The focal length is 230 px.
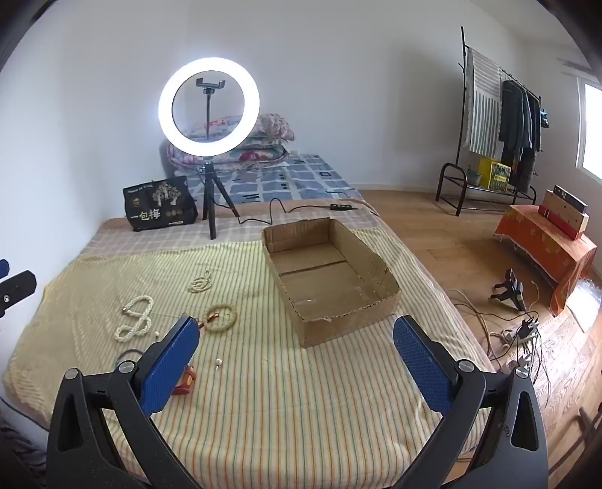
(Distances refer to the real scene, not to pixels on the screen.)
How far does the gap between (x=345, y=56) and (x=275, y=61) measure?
0.542 m

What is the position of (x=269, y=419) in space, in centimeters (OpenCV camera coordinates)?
(-3.2, 20.0, 21.9)

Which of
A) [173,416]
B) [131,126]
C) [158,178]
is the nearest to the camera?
[173,416]

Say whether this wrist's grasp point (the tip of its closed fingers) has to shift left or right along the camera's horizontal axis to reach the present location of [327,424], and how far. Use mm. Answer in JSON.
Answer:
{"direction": "right", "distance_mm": 35}

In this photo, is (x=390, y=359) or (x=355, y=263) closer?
(x=390, y=359)

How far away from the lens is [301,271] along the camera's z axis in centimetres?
44.6

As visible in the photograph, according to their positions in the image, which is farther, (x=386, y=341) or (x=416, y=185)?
(x=416, y=185)

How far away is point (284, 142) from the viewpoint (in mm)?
1232

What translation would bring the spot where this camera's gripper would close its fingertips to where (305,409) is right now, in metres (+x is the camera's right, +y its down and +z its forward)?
(0.010, 0.155, 0.102)

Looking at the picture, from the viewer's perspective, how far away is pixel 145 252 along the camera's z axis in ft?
1.672

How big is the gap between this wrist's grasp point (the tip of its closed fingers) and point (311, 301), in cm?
25.5

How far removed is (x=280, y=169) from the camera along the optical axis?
1.221 meters

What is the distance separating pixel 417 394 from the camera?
23.0 centimetres

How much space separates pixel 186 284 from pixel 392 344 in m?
0.383

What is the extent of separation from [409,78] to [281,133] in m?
1.327

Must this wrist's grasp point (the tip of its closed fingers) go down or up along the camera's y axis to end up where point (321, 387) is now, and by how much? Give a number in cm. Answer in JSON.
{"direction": "down", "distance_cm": 13.8}

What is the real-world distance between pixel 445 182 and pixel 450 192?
0.413 ft

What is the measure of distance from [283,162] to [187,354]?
141.3 cm

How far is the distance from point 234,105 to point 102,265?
4.897 ft

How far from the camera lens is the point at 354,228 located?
23.56 inches

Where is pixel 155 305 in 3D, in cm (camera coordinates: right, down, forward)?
(-26.2, 10.3, 36.7)

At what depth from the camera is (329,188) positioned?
0.950 meters

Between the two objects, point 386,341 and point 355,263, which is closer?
point 386,341

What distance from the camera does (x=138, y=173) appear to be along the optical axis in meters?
0.889

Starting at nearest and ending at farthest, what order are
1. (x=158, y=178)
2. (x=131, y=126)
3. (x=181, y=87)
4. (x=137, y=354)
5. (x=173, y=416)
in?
(x=173, y=416), (x=137, y=354), (x=181, y=87), (x=131, y=126), (x=158, y=178)

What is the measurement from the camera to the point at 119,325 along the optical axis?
0.313 meters

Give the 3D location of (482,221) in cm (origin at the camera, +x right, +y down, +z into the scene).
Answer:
(153.8, -23.4, 145.0)
